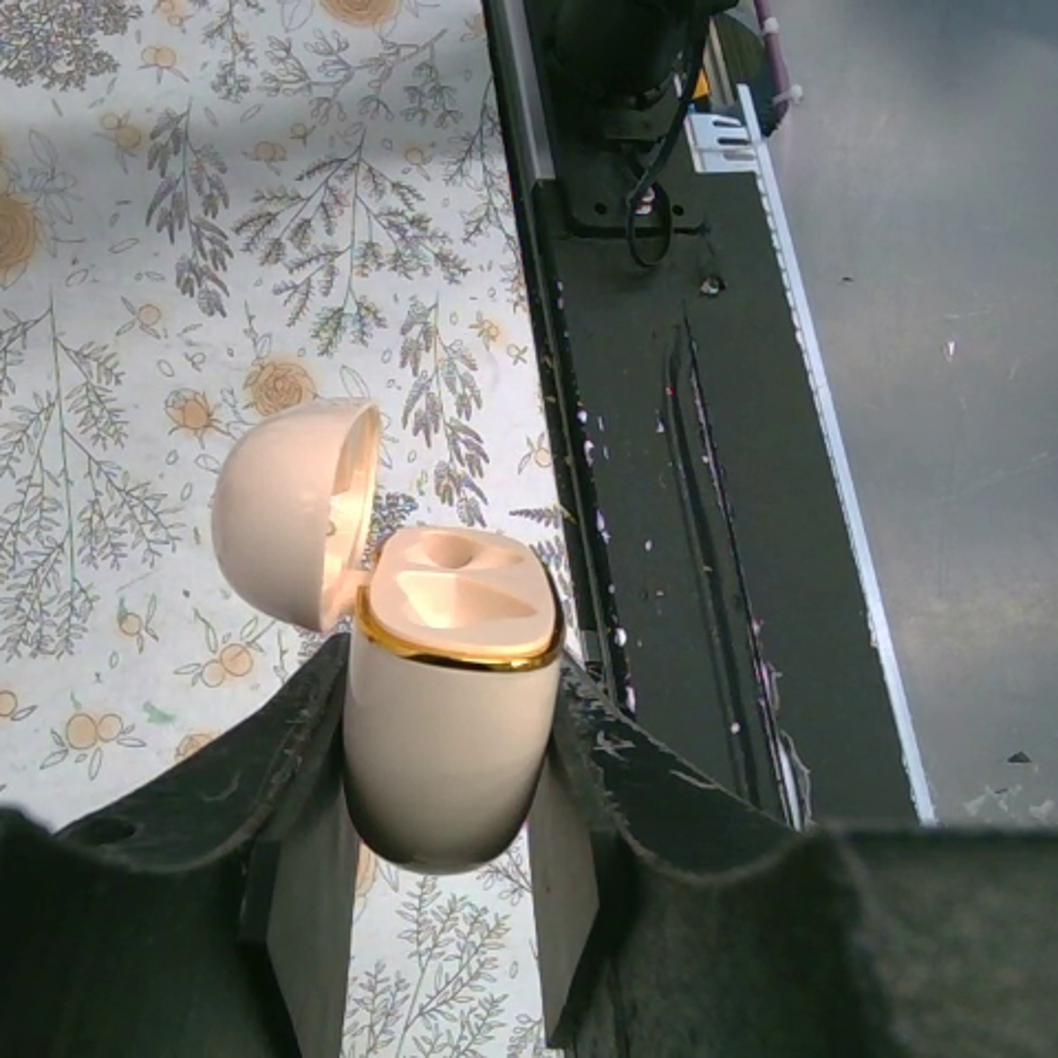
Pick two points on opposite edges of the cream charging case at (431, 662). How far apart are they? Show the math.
Actual size ≈ 5.0 cm
Edges: (298, 408), (519, 828)
Apparent size = √((519 − 298)² + (828 − 408)²) = 475 px
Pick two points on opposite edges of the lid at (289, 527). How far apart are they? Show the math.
Actual size ≈ 2.2 cm
Edges: (280, 619), (303, 404)
Apparent size = √((303 − 280)² + (619 − 404)²) = 216 px
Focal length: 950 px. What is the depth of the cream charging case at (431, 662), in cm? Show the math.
Depth = focal length × actual size ÷ apparent size = 950 × 5.0 ÷ 475 = 10.0 cm
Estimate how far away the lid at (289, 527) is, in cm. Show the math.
Depth = focal length × actual size ÷ apparent size = 950 × 2.2 ÷ 216 = 9.7 cm
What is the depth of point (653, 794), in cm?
8.5
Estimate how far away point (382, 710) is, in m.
0.096
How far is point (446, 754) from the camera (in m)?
0.095
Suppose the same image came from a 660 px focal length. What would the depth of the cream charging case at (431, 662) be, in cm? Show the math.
Depth = focal length × actual size ÷ apparent size = 660 × 5.0 ÷ 475 = 6.9 cm
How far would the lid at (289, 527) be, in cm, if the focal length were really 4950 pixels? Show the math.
Depth = focal length × actual size ÷ apparent size = 4950 × 2.2 ÷ 216 = 50.4 cm
